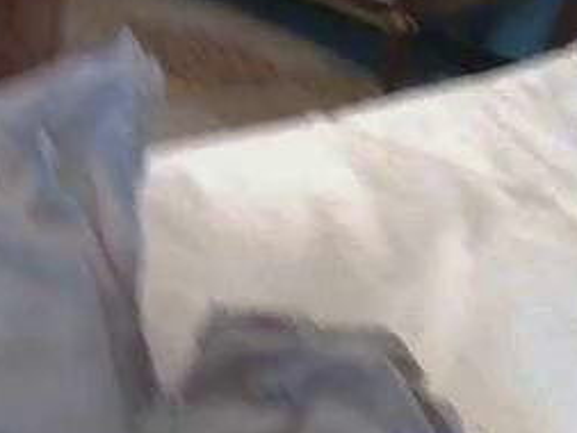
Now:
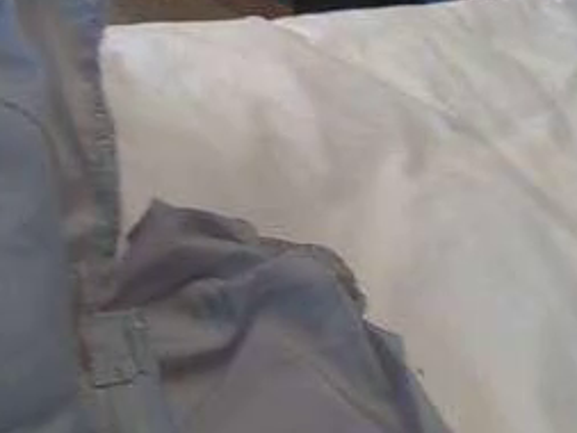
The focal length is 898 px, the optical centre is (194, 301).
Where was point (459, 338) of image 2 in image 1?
[523, 399]
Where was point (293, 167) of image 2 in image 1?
[354, 255]
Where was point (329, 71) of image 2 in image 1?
[388, 159]
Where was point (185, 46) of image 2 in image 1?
[250, 155]
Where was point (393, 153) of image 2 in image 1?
[453, 230]
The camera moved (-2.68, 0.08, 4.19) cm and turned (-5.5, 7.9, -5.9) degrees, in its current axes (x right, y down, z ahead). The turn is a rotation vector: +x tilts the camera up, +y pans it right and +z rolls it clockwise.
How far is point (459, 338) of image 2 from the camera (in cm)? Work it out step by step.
Match in image 1: (523, 399)
Lens distortion: small
With the camera's turn undone = (523, 399) rotated by (5.5, -7.9, 5.9) degrees = (380, 336)
Parallax in x = 380 - 459 = -79 px
Pixels from centre = 380 - 194 = 186 px
Depth = (focal length * move right - pixels from centre * move ahead) / parallax = (898 * (-2.68) - 186 * 4.19) / (-79) = (-2406.64 - 779.34) / (-79) = -3185.98 / (-79) = 40.3 cm
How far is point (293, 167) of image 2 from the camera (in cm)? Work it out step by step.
Match in image 1: (354, 255)
Lens distortion: small
With the camera's turn undone = (354, 255) rotated by (5.5, -7.9, 5.9) degrees = (238, 180)
Parallax in x = 238 - 293 = -55 px
Pixels from centre = 238 - 194 = 44 px
Depth = (focal length * move right - pixels from centre * move ahead) / parallax = (898 * (-2.68) - 44 * 4.19) / (-55) = (-2406.64 - 184.36) / (-55) = -2591 / (-55) = 47.1 cm
